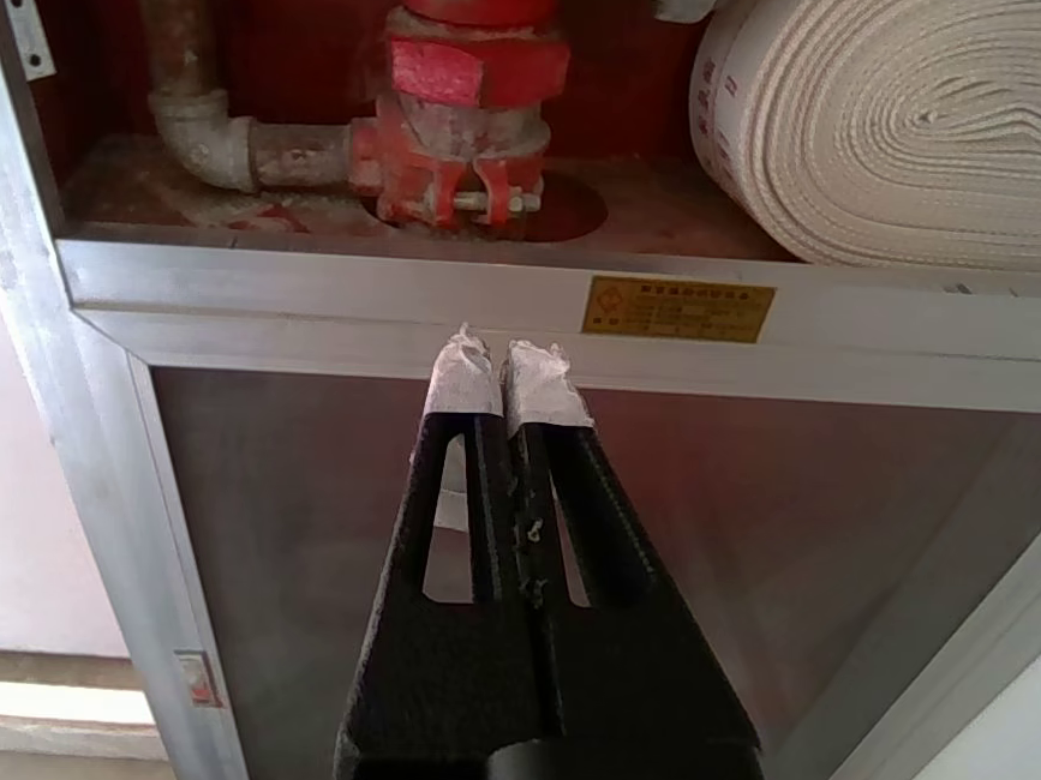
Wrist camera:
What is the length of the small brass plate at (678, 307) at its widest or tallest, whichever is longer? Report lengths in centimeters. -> Approx. 9.0 cm.
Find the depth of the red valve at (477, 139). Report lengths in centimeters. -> Approx. 38.9 cm.
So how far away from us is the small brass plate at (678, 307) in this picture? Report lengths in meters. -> Approx. 0.389 m.
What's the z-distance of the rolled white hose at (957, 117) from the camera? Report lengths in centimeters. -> Approx. 36.6 cm.
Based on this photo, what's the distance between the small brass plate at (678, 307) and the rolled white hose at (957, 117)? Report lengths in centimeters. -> Approx. 15.4 cm.
